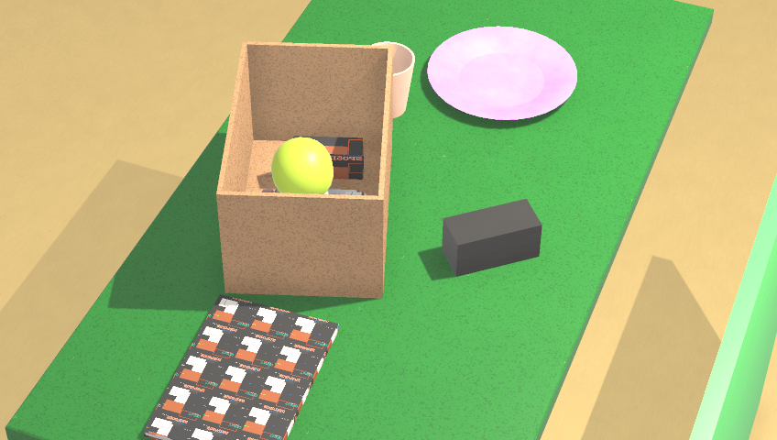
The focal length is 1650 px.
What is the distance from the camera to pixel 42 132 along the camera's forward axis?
3631 millimetres

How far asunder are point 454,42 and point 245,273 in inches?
22.59

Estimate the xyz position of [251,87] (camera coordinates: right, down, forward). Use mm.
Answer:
(-186, -179, 2235)

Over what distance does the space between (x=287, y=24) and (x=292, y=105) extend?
5.576ft

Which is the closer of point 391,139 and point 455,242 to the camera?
point 455,242

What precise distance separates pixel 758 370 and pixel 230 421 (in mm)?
904

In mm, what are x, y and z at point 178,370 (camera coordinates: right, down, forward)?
(-253, 181, 1982)

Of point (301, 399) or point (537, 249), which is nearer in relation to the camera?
point (301, 399)

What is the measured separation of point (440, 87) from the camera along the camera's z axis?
2366 millimetres

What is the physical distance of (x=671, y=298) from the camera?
10.745ft

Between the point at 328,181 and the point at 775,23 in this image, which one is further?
the point at 775,23

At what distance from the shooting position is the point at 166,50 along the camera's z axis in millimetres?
3845

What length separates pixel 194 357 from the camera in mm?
1998

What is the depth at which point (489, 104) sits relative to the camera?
235.8 cm

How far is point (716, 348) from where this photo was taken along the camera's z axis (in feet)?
10.428

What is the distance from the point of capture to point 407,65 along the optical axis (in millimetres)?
2326

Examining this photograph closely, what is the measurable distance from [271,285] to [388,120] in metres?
0.254
